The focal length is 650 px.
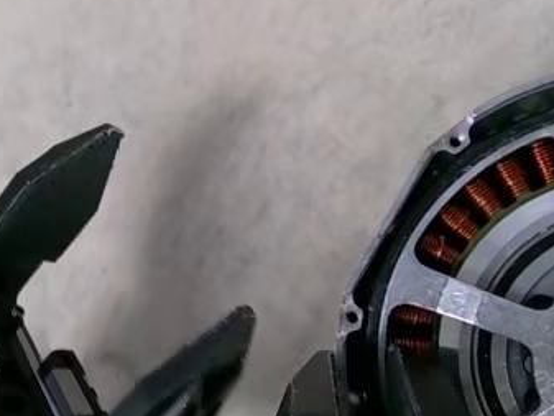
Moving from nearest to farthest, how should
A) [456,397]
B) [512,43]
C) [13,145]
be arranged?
[456,397], [512,43], [13,145]

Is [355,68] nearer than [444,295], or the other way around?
[444,295]

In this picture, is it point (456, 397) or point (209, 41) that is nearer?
point (456, 397)

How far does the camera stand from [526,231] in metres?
0.097

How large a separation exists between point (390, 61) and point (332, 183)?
0.124 ft

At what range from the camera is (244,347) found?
144mm

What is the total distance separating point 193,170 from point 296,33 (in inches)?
2.32

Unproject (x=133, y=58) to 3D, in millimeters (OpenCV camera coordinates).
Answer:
(-57, -59, 265)

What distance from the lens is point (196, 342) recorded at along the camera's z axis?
0.457 ft

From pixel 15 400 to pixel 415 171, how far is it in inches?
4.80

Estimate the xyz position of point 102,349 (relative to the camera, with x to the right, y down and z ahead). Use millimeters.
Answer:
(-67, 55, 248)

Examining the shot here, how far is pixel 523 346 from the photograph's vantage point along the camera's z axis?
0.096m

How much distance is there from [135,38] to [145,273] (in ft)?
0.315

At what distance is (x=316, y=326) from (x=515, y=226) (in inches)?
3.95

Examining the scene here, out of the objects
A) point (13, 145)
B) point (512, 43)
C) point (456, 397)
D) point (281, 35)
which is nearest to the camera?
point (456, 397)

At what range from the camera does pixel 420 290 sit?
97mm

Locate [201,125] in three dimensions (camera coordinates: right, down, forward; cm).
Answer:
(-2.7, -2.9, 23.6)

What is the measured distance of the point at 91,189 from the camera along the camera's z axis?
0.192 metres

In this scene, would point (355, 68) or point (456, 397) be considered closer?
point (456, 397)

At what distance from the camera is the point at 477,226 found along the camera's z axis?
99 mm

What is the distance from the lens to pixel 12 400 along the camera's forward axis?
16.3 centimetres

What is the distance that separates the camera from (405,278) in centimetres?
9.7

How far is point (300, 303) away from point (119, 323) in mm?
84
